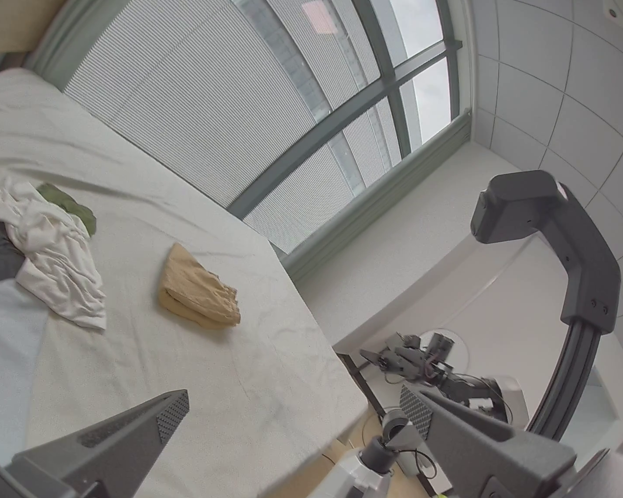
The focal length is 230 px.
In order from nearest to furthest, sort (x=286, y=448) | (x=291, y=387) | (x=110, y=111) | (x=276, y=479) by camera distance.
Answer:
1. (x=276, y=479)
2. (x=286, y=448)
3. (x=291, y=387)
4. (x=110, y=111)

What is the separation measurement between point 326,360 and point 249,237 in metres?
0.93

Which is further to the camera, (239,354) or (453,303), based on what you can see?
(453,303)

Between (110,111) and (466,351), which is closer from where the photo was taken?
(110,111)

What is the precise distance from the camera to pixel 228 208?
1.68m

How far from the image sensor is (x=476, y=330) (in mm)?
2189

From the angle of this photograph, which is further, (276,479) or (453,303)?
(453,303)

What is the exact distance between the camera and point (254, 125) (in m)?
1.40

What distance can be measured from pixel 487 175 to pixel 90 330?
10.267 feet

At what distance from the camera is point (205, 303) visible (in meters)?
0.52

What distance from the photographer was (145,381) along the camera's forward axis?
11.24 inches

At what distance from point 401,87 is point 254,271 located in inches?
77.30

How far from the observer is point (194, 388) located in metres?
0.36

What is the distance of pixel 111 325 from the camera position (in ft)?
0.99

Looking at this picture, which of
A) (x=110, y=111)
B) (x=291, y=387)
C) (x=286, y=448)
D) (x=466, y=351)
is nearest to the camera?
(x=286, y=448)

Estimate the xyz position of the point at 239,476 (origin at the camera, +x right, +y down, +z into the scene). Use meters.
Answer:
(-0.123, 0.411, 0.272)

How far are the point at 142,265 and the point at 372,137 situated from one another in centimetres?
198.9

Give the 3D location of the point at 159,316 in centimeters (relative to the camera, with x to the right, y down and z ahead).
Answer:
(-33.8, 14.4, 41.9)

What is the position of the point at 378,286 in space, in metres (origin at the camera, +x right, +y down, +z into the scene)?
(0.664, 0.357, 2.164)

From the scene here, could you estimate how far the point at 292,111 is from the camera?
1.47 metres

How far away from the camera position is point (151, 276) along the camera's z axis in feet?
1.58

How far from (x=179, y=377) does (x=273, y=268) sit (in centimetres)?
111.6

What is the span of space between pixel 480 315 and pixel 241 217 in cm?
275.1
